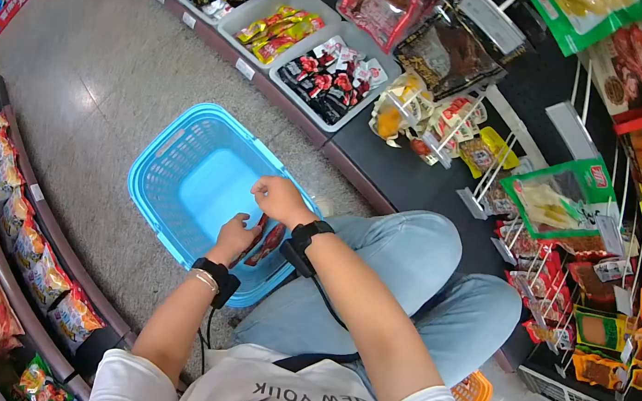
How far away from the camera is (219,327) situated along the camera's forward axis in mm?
830

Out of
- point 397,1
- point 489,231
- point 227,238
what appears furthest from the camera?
point 489,231

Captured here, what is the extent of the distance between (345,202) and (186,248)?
0.518m

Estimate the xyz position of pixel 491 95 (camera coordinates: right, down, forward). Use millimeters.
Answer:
(429, -259, 584)

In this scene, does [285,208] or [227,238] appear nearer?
[285,208]

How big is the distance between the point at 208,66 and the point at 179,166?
41.9cm

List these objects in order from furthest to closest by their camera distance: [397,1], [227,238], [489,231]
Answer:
[489,231] → [227,238] → [397,1]

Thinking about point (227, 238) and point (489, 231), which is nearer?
point (227, 238)

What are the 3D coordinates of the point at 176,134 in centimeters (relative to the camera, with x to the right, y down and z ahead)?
(-35.1, -16.5, 62.2)

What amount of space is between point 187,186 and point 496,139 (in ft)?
2.938

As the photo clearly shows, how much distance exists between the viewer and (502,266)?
0.790 m

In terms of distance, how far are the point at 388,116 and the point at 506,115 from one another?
1.046ft

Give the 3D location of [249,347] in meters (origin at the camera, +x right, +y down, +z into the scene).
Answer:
(-0.111, 0.238, 0.405)

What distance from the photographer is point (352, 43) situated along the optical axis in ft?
2.558

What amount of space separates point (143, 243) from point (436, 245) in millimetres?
860

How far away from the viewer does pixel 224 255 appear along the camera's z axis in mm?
467

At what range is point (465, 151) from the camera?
29.12 inches

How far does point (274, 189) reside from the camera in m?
0.461

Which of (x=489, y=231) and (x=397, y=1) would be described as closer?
(x=397, y=1)

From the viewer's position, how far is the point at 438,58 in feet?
1.317

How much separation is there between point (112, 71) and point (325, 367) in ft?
4.135

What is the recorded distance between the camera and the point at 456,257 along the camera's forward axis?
431 millimetres

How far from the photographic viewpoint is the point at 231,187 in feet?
3.007
